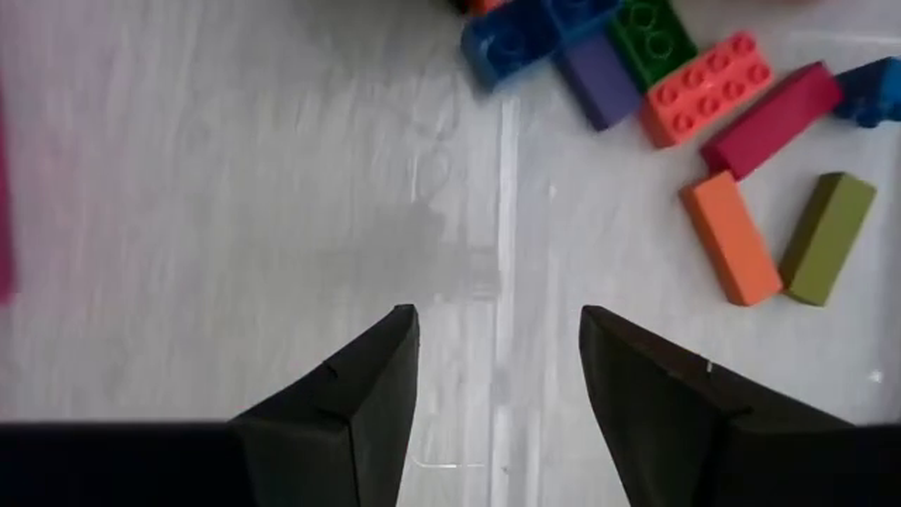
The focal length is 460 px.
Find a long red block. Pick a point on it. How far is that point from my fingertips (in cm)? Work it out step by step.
Where the fingertips would meet: at (494, 332), depth ≈ 10.9 cm
Long red block: at (805, 96), depth ≈ 24.7 cm
Forward = object depth - fingertip depth = 24.7 - 10.9 = 13.8 cm
Right of the fingertips ≈ 18.3 cm
Down from the fingertips ≈ -10.4 cm
Total distance = √(forward² + right² + down²) = √(13.8² + 18.3² + (-10.4)²) = 25.2 cm
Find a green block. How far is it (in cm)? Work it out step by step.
Pixel: (834, 216)
Edge pixels: (795, 297), (852, 176)
Size in the image = √((852 - 795)² + (297 - 176)²) = 134 px
Real size ≈ 7.5 cm
Depth = focal length × real size / size in the image = 460 × 7.5 / 134 = 25.7 cm
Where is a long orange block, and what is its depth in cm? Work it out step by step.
Pixel: (729, 237)
Edge pixels: (704, 180), (760, 301)
Size in the image = √((760 - 704)² + (301 - 180)²) = 133 px
Real size ≈ 7.3 cm
Depth = focal length × real size / size in the image = 460 × 7.3 / 133 = 25.2 cm
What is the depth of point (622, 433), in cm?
8.5
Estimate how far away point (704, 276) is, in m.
0.261
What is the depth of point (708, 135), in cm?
25.7
